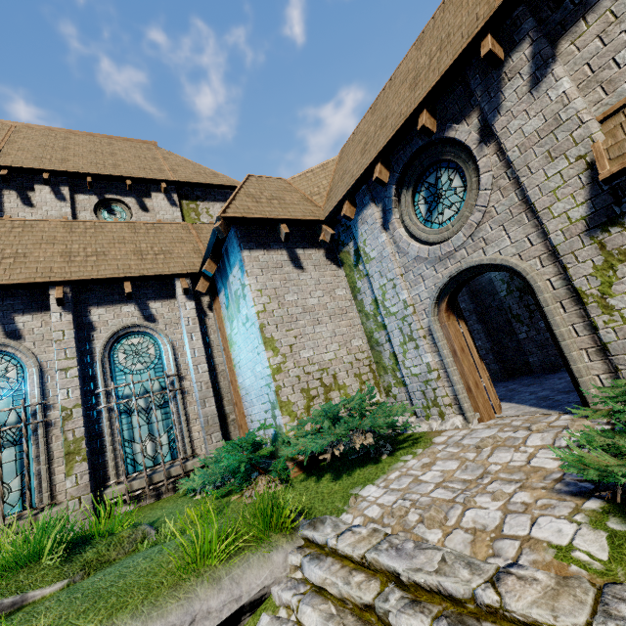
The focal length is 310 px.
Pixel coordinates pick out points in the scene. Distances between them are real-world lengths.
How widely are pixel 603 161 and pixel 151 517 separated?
9.59m

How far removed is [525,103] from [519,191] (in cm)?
124

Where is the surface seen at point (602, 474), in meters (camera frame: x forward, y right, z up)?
(2.73, 2.52, -1.41)

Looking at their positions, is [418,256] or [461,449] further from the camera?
[418,256]

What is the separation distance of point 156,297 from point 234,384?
3557 millimetres

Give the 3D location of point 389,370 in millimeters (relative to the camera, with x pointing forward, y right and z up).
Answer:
(8133, 1995, -1487)

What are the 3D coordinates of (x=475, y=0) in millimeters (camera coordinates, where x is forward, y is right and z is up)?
(5484, 2854, 5476)

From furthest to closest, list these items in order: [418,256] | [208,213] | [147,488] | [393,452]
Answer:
1. [208,213]
2. [147,488]
3. [418,256]
4. [393,452]

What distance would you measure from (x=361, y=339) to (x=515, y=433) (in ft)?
14.4

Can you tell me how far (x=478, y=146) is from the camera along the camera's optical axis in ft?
17.7

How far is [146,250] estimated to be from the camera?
10.2 metres

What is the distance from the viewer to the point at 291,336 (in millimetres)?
7762

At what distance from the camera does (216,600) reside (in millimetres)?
3783

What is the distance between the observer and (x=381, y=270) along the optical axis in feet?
25.1

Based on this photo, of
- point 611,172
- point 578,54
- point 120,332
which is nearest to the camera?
point 611,172

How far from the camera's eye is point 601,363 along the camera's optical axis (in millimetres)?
4387

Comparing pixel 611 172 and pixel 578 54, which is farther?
pixel 578 54

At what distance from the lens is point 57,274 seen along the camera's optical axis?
27.0 feet

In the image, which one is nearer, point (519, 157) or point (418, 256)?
point (519, 157)

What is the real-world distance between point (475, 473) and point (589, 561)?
75.1 inches

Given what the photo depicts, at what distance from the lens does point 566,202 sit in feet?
14.4

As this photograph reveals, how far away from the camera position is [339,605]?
344 centimetres

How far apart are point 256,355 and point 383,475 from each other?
13.0ft
